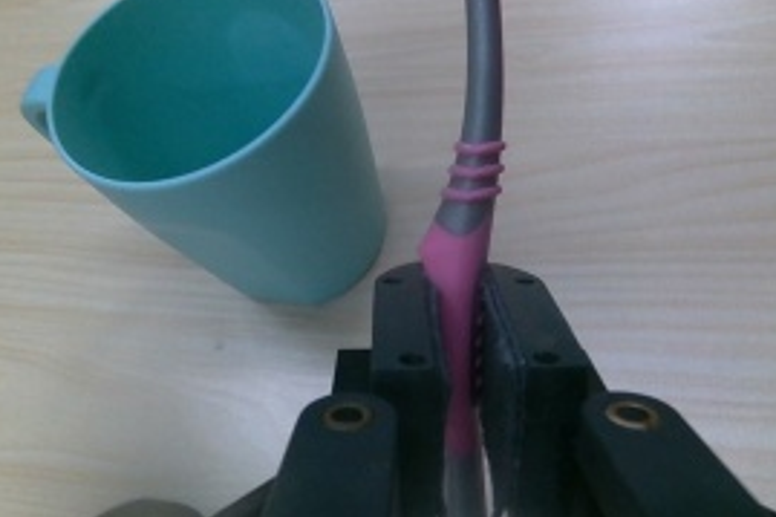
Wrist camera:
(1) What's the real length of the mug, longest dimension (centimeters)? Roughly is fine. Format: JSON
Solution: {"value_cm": 12}
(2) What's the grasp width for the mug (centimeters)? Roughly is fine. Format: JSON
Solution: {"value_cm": 7}
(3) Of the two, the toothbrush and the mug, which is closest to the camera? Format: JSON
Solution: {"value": "toothbrush"}
